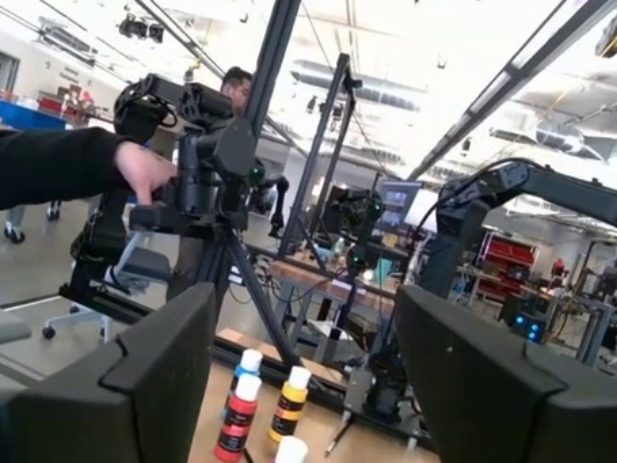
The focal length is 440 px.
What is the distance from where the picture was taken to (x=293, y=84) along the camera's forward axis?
16.629 ft

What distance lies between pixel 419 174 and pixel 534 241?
1.420 m

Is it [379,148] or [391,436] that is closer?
[391,436]

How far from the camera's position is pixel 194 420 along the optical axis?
0.088 meters

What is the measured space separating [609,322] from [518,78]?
122.89 inches

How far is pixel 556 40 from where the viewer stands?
242.8cm

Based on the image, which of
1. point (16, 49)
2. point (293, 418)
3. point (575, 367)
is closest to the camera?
point (575, 367)

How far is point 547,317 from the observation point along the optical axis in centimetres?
493.7

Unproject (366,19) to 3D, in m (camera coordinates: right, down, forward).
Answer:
(0.521, -1.926, 4.039)

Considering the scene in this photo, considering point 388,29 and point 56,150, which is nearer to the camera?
point 56,150

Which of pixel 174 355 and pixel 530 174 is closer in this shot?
pixel 174 355

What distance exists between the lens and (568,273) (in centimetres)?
491.5

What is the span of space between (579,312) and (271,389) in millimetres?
5085

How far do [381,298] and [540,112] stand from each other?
4080 millimetres

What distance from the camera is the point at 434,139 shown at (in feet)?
16.869

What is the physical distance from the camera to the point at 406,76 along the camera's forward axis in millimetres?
5059

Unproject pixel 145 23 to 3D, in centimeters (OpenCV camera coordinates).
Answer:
(-193.2, -246.3, 502.9)

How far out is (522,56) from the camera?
281.6 cm

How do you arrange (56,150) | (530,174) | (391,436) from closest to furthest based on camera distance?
(56,150), (530,174), (391,436)

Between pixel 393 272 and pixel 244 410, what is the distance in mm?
2125

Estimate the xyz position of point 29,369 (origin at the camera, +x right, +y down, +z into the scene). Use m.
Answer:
(-1.326, 0.657, 1.974)

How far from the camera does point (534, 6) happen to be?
316.3 cm

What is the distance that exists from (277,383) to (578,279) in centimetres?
503.9
